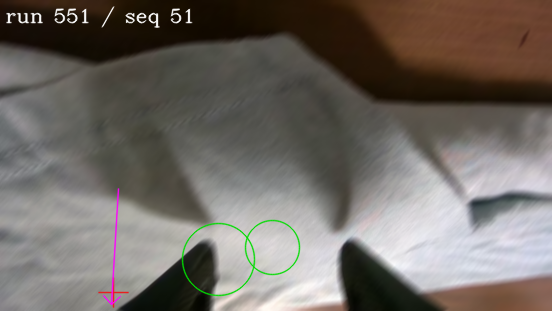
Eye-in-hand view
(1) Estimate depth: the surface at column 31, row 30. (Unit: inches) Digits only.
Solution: 3.5
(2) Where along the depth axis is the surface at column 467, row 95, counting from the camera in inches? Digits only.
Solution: 5.3
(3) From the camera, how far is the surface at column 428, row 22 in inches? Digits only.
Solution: 4.4
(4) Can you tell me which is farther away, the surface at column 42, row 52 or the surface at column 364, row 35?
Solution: surface at column 364, row 35
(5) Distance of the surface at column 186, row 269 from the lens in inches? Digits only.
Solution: 2.8
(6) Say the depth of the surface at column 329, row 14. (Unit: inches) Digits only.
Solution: 4.0
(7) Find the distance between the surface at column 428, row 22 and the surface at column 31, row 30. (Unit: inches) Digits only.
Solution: 5.5
